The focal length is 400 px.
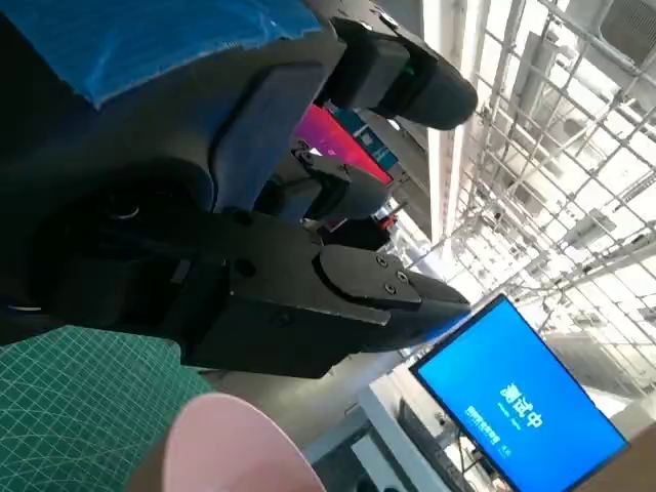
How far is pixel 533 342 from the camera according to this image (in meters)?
1.09

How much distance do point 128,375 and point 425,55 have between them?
0.39 metres

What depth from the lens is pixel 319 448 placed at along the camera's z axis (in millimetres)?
1019

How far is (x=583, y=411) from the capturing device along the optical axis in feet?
3.49

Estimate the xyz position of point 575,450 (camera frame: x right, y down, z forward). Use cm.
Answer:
(65.9, 53.5, 105.4)

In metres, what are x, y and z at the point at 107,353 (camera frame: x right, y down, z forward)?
(-0.208, 0.099, 0.378)

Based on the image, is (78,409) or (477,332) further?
(477,332)

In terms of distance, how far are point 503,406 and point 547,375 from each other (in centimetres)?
14.6

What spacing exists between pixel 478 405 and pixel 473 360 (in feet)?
0.39

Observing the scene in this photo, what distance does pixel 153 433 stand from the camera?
1.183 feet

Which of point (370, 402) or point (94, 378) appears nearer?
point (94, 378)

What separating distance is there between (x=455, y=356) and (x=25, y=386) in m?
1.01

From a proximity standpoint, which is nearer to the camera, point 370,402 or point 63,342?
point 63,342

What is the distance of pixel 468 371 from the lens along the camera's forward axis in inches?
42.78

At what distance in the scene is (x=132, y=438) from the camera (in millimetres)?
335

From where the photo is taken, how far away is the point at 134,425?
0.35 m

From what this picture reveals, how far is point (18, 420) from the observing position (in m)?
0.26

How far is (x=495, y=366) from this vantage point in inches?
42.77

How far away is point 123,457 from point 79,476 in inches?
1.68

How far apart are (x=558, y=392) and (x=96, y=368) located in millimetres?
1131

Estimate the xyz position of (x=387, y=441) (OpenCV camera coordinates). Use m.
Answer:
(0.146, 0.459, 0.952)
